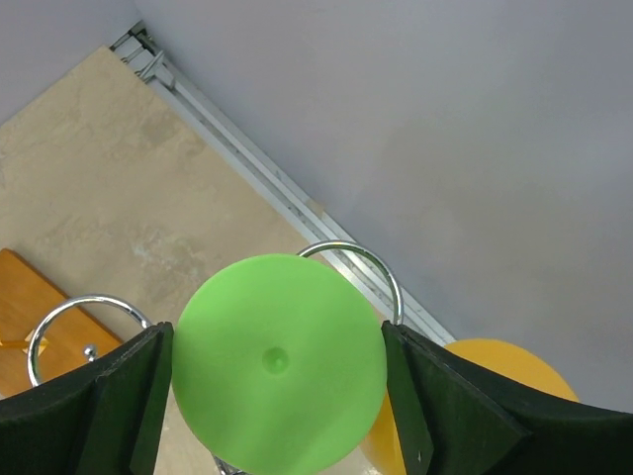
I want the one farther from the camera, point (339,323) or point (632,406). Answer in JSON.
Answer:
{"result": "point (632,406)"}
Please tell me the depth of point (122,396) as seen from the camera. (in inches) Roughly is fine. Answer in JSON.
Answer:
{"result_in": 4}
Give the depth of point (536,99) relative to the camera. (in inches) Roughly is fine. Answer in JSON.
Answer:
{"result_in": 9}
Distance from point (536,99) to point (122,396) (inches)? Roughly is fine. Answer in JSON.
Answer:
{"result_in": 9}
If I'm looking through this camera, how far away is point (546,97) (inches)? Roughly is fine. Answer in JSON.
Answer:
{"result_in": 9}
